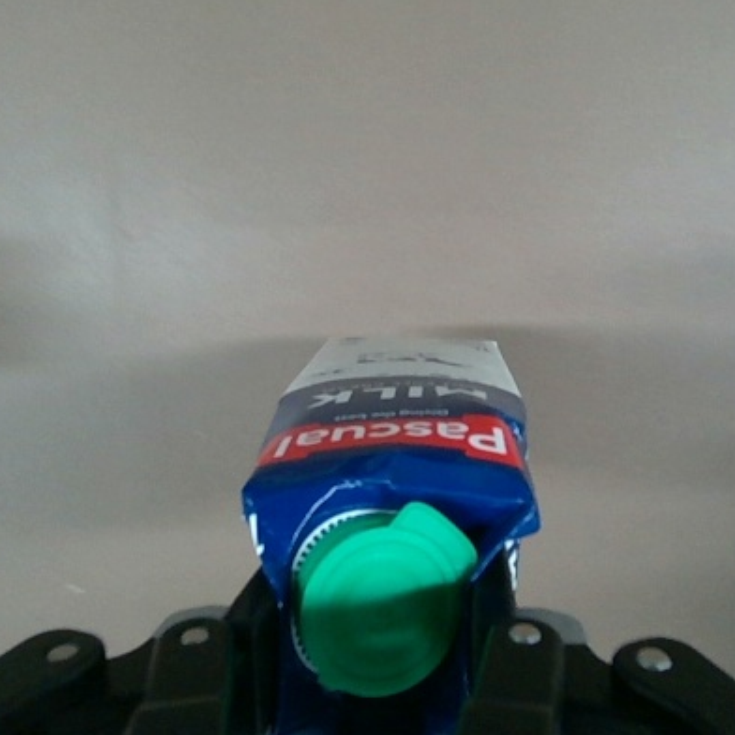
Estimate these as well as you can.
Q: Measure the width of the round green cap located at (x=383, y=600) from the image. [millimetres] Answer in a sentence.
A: The span of the round green cap located at (x=383, y=600) from edge to edge is 30 millimetres.
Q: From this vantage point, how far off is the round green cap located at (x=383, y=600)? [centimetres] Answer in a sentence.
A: The round green cap located at (x=383, y=600) sits 12.9 centimetres from the camera.
